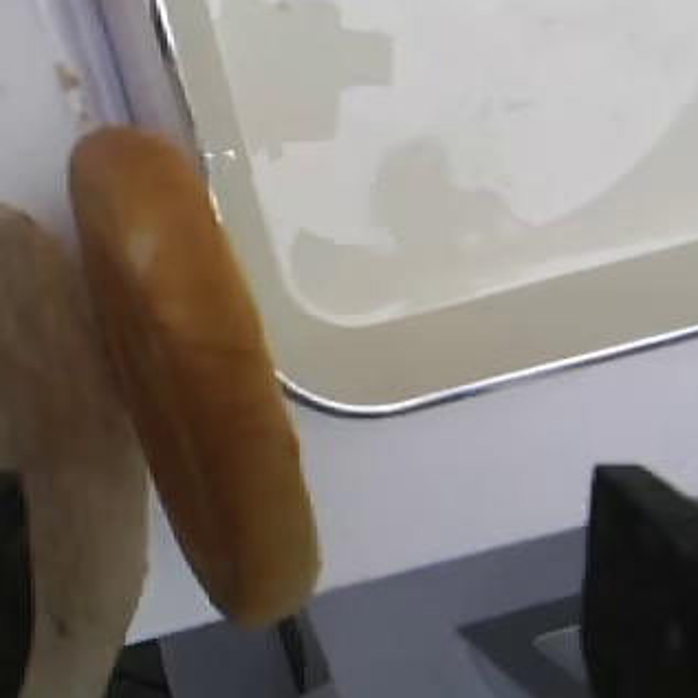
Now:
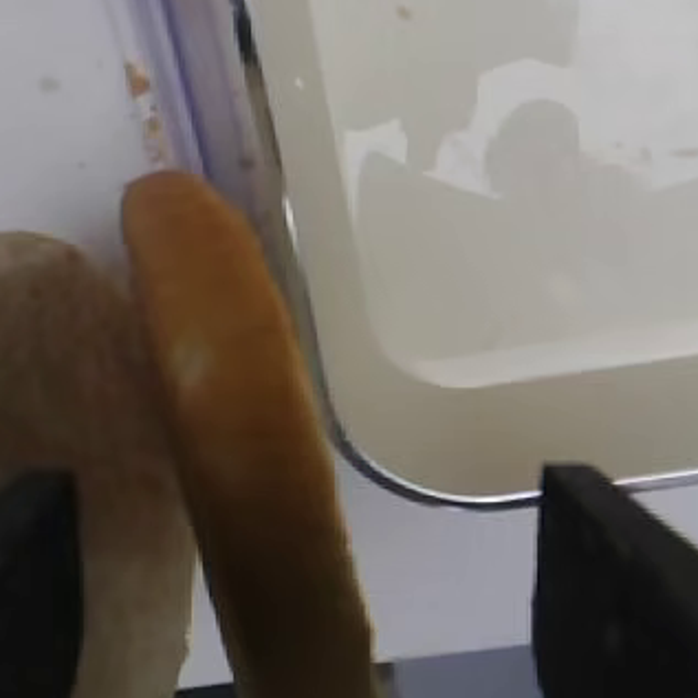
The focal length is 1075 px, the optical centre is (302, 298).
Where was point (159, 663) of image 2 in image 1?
[124, 574]
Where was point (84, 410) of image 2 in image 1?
[49, 343]
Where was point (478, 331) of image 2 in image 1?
[372, 275]
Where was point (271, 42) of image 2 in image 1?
[179, 36]
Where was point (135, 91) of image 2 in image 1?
[66, 87]
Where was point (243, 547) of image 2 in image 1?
[198, 379]
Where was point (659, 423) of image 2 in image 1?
[526, 334]
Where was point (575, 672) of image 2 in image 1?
on the gripper
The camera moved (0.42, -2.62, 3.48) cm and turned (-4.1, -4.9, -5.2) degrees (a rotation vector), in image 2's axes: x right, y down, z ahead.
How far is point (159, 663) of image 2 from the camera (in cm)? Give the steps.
In image 1: (124, 574)
Lens distortion: small
Without the rotation = (124, 574) rotated by (4.1, 4.9, 5.2) degrees = (199, 478)
Shift in y = 478 − 663 = -185 px
Pixels from centre = 478 − 298 = 180 px
Depth = (focal length × move down − pixels from centre × move ahead) ÷ shift = (1075 × (-2.62) − 180 × 3.48) ÷ (-185) = (-2816.5 − 626.4) ÷ (-185) = -3442.9 ÷ (-185) = 18.6 cm
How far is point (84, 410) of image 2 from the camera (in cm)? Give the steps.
In image 1: (49, 343)
Lens distortion: small
Without the rotation = (49, 343) rotated by (4.1, 4.9, 5.2) degrees = (145, 247)
Shift in y = 247 − 410 = -163 px
Pixels from centre = 247 − 298 = -51 px
Depth = (focal length × move down − pixels from centre × move ahead) ÷ shift = (1075 × (-2.62) − (-51) × 3.48) ÷ (-163) = (-2816.5 − (-177.48)) ÷ (-163) = -2639.02 ÷ (-163) = 16.2 cm
